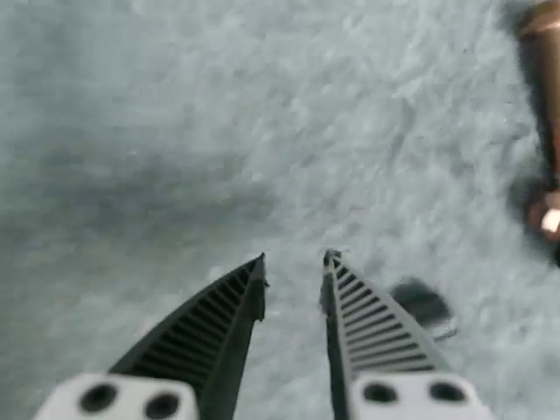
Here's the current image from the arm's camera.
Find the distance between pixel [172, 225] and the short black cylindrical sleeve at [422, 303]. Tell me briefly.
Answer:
~11.2 cm
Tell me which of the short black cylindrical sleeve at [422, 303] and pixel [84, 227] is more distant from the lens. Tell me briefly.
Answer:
Farther: pixel [84, 227]
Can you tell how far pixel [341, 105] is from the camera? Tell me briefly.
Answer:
The camera is 17.1 cm from pixel [341, 105].
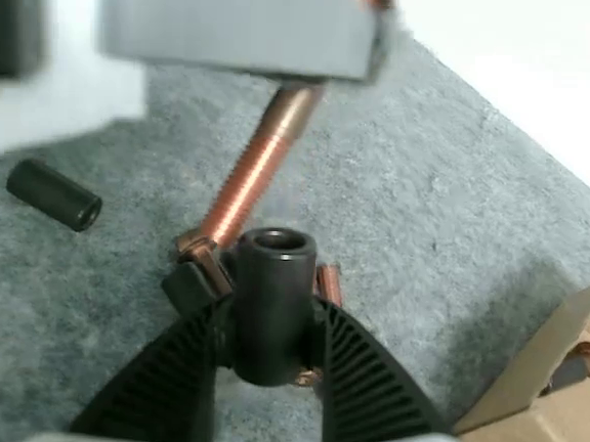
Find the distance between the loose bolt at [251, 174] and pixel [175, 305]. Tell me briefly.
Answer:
~10.7 cm
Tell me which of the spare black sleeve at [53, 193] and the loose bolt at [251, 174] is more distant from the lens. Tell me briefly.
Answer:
Farther: the spare black sleeve
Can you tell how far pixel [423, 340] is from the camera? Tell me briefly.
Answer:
The camera is 23.4 cm from pixel [423, 340].
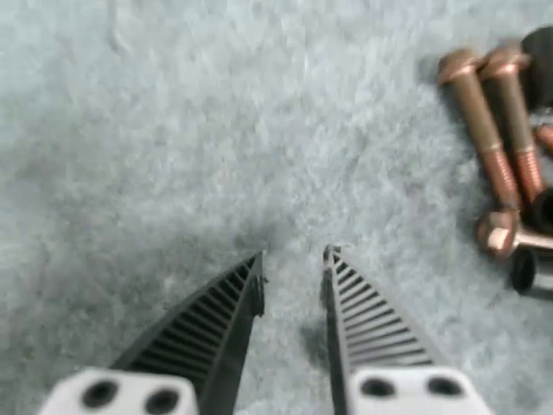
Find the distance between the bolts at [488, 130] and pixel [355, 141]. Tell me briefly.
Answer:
~5.4 cm
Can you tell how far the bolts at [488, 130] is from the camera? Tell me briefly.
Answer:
The camera is 16.2 cm from the bolts at [488, 130].
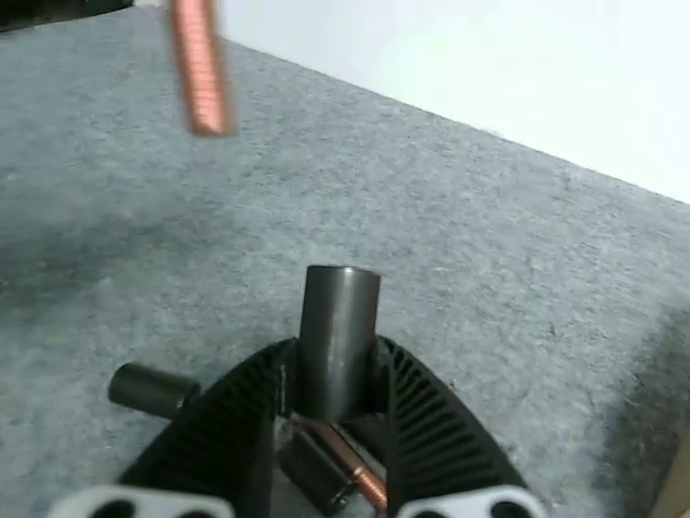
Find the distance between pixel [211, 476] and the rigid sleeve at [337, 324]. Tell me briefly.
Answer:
~5.0 cm
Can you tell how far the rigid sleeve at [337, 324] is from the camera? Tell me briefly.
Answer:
The camera is 12.2 cm from the rigid sleeve at [337, 324].
